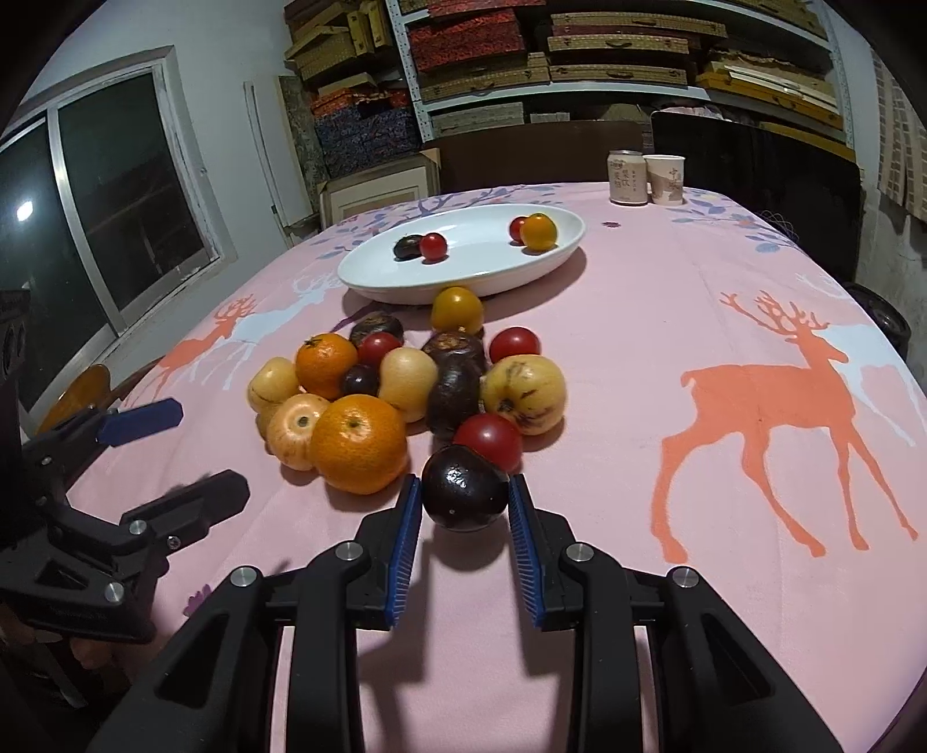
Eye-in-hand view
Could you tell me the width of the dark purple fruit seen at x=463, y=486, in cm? 3 centimeters
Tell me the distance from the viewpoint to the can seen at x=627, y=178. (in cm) 44 centimeters
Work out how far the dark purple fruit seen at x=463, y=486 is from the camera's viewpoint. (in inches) 4 inches
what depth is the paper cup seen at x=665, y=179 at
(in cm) 43 centimeters
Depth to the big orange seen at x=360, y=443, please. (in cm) 15 centimeters
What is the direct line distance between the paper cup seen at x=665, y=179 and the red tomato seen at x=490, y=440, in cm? 55 centimeters
